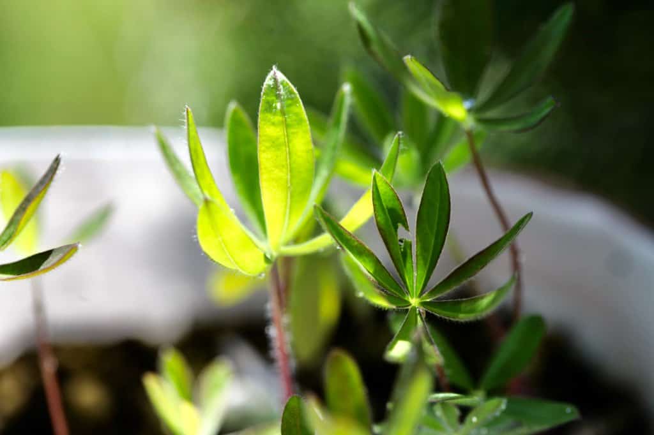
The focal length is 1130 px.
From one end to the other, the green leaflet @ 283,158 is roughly 0.024 m.
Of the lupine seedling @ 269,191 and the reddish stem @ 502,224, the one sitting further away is the reddish stem.
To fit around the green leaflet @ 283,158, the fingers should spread 0.007 m.
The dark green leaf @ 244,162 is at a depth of 0.172 m.
